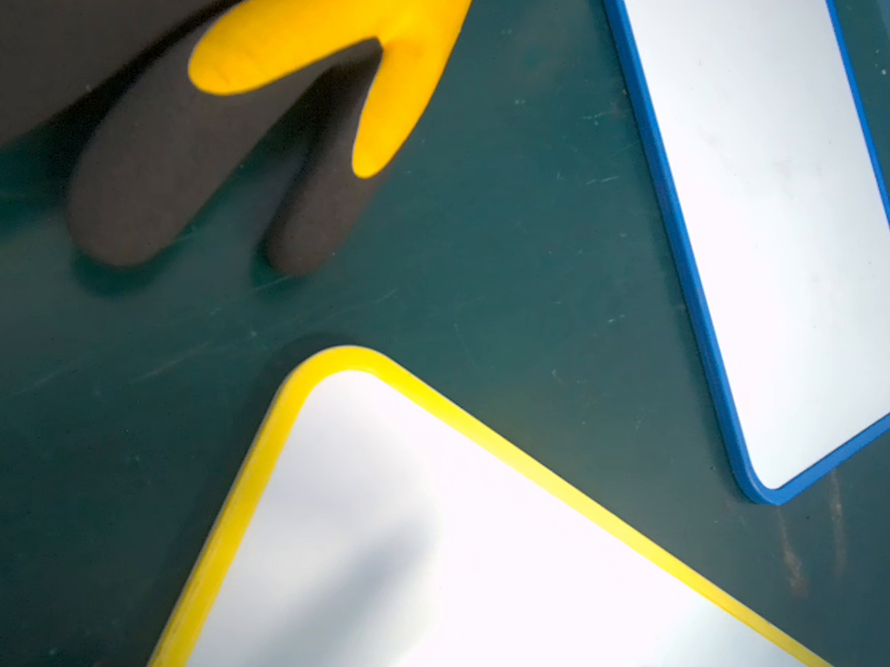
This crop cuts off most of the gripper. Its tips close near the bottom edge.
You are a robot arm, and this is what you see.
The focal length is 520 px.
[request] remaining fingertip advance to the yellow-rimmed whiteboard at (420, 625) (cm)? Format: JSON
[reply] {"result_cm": 2.5}
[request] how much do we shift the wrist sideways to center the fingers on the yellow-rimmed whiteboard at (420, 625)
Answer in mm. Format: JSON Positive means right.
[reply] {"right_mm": 12}
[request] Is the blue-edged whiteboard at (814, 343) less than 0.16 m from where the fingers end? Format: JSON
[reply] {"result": false}
